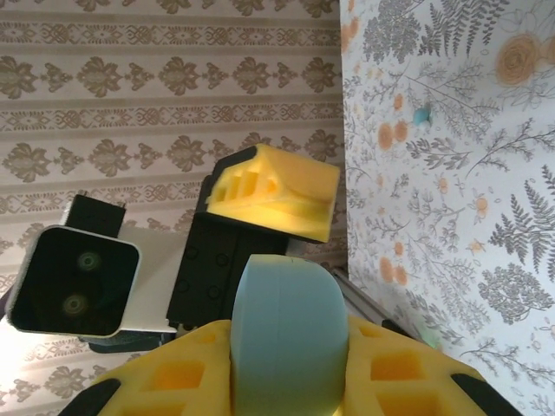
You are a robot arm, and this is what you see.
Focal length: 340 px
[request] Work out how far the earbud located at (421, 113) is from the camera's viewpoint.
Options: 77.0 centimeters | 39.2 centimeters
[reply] 39.2 centimeters
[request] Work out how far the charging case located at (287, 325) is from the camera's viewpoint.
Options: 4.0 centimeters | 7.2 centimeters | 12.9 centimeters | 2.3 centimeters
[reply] 7.2 centimeters
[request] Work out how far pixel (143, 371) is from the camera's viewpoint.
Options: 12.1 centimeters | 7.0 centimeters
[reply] 7.0 centimeters
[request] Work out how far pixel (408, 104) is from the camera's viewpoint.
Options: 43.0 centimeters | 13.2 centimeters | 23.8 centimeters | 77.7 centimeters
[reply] 43.0 centimeters
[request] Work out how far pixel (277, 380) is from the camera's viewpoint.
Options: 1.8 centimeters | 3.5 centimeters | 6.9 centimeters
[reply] 6.9 centimeters
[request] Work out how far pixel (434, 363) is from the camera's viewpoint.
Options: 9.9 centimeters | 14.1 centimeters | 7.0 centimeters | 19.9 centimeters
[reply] 7.0 centimeters
